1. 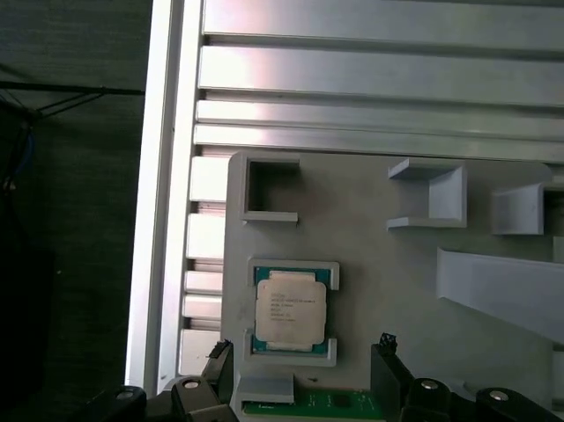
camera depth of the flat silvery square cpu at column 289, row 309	21.4 cm
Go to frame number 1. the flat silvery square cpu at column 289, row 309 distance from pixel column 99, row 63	120.2 cm
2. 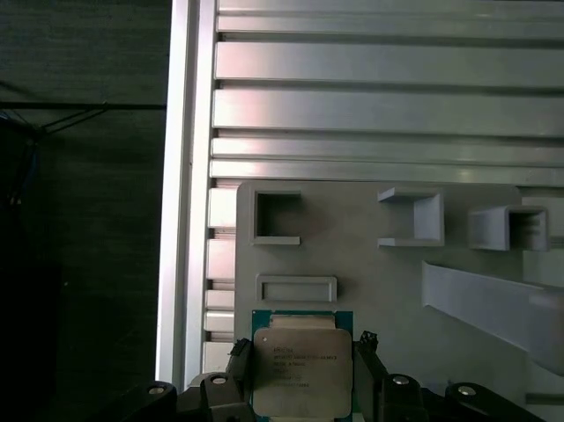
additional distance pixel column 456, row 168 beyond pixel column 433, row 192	4.4 cm
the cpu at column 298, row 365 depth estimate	15.1 cm
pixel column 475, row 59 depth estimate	27.4 cm
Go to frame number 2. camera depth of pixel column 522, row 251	26.4 cm
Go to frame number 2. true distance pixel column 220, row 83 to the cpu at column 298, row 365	22.5 cm
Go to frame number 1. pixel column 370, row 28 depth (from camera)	24.2 cm
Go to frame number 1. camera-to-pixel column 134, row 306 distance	23.9 cm
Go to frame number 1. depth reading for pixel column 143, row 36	110.4 cm
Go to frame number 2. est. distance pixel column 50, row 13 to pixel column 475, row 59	140.6 cm
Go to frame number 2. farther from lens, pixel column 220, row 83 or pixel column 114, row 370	pixel column 114, row 370
